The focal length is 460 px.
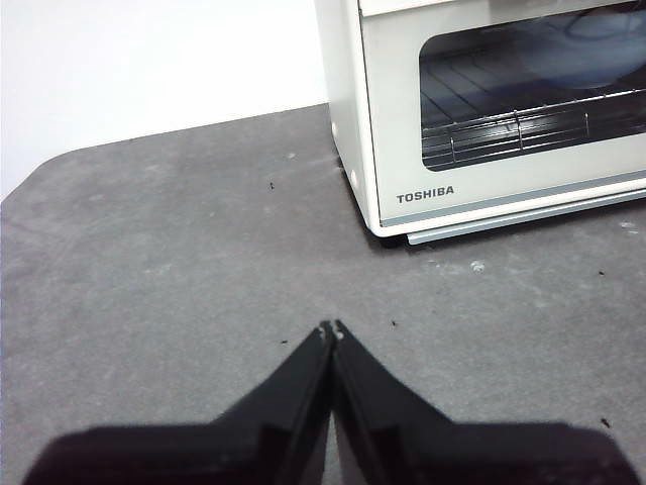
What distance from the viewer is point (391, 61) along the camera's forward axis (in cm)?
27.3

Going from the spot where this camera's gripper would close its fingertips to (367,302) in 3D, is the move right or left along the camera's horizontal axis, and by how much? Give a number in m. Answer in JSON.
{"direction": "right", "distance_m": 0.025}

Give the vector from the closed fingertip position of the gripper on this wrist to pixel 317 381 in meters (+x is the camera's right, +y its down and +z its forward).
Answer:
(-0.004, -0.001, -0.029)

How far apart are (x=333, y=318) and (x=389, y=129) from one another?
131 millimetres

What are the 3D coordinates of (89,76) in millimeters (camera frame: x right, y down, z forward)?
(-342, -236, 653)

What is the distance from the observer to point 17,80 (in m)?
0.640

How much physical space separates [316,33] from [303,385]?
0.671 meters

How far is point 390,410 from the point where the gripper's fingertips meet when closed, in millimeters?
43

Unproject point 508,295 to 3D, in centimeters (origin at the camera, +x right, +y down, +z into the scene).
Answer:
(11.8, 3.5, 30.5)

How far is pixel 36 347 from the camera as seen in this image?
33.1cm

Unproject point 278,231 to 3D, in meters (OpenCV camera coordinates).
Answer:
(-0.048, -0.010, 0.418)

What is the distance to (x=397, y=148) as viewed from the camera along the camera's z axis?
0.304m

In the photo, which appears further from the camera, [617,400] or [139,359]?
[139,359]

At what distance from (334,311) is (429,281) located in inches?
2.84

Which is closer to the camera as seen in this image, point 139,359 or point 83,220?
point 139,359

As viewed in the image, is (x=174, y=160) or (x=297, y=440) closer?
(x=297, y=440)

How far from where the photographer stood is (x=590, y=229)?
1.157 ft

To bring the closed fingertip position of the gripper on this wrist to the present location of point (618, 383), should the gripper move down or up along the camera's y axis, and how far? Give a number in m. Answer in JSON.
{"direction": "down", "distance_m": 0.043}

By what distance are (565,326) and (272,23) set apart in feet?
1.873

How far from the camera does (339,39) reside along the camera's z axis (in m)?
0.303

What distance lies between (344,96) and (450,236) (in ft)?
0.430

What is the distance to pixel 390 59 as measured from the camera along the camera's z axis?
272 mm

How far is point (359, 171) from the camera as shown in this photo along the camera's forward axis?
1.099 ft

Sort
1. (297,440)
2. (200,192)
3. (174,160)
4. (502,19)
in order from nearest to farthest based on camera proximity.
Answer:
(297,440), (502,19), (200,192), (174,160)

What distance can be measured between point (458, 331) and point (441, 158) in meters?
0.117

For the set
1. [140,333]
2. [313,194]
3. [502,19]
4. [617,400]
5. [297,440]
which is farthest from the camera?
[313,194]

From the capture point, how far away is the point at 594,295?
0.294 m
